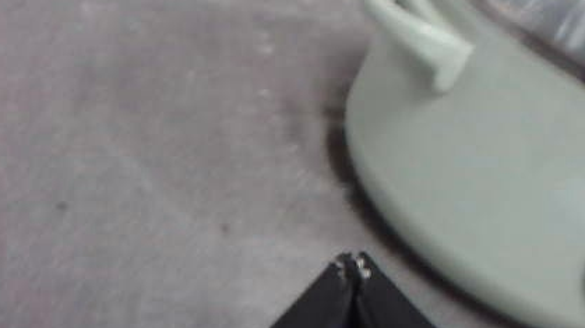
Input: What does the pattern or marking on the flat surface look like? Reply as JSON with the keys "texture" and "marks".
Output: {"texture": "mottled grey", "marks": "a few small dark spots"}
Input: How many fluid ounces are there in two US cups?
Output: There are 16 US fluid ounces in two US cups.
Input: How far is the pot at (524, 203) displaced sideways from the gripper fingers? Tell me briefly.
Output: Looks like 0.076 m to the right.
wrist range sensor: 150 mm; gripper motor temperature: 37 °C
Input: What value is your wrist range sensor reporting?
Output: My wrist range sensor is reporting 150 mm.
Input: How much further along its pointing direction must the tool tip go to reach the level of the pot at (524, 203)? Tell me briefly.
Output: 0.138 m.
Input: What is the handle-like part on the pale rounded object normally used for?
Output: It is normally used for gripping and lifting the object.
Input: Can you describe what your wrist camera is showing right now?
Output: I see a blurry view of a greyish surface with a pale grey-green, rounded object on the right that has a handle-like part near its top. Something shiny and lighter is partly visible in the top right corner. The dark tips of my gripper show at the bottom edge.
